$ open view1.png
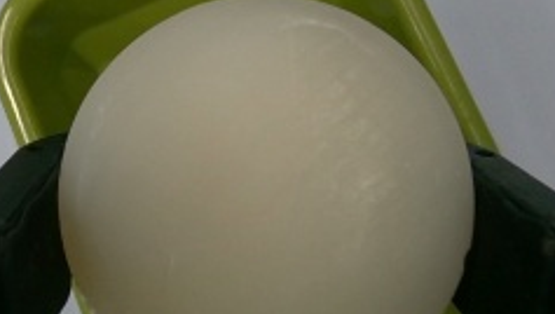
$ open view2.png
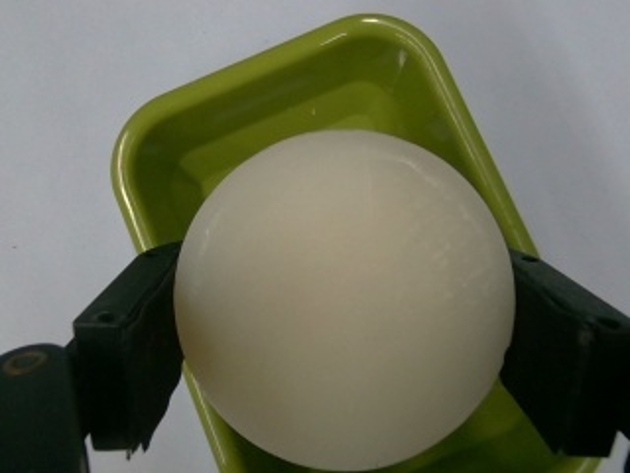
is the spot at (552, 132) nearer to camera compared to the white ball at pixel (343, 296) No
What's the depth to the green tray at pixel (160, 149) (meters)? 0.117 meters
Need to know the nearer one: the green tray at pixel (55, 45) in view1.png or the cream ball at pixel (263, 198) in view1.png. The cream ball
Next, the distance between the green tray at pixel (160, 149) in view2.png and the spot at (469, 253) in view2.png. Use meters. 0.086 meters
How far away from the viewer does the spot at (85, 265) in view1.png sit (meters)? 0.075 meters
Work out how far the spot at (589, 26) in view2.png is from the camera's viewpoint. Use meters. 0.150 meters
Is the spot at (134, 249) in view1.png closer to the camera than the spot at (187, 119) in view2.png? Yes
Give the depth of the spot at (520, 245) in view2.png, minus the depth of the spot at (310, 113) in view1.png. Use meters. 0.022 meters
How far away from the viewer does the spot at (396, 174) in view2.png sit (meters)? 0.073 meters
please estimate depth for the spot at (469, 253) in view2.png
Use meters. 0.077 meters
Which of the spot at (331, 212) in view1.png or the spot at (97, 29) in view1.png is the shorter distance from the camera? The spot at (331, 212) in view1.png
